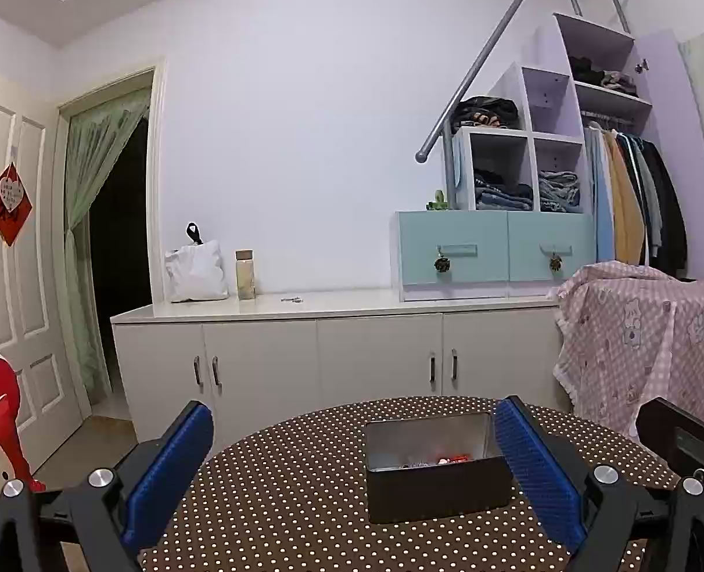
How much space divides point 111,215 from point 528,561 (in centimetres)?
242.0

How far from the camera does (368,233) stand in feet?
4.74

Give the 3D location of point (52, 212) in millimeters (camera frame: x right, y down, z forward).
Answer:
(-1753, -453, 1534)

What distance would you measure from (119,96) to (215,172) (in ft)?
3.21

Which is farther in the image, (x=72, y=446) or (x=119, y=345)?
(x=72, y=446)

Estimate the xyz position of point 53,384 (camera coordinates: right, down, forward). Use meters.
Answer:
(-1.655, 0.522, 1.419)

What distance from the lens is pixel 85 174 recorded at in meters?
1.62

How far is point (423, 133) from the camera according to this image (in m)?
1.39

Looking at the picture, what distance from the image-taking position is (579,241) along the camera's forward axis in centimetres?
106.5

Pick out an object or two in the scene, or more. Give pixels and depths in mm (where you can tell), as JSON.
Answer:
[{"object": "pink checked cloth", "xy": [666, 338]}, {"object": "dark metal box", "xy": [434, 495], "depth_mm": 285}]

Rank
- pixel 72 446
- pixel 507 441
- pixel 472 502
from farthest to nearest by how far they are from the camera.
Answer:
pixel 72 446 → pixel 472 502 → pixel 507 441

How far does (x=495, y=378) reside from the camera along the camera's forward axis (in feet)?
3.40

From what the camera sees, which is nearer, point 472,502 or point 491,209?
point 472,502

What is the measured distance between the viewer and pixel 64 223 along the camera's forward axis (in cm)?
166.6

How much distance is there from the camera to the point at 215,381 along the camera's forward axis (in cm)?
106.8

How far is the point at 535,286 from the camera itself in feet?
3.62

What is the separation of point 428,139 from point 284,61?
81.7 cm

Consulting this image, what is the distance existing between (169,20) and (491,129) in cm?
175.1
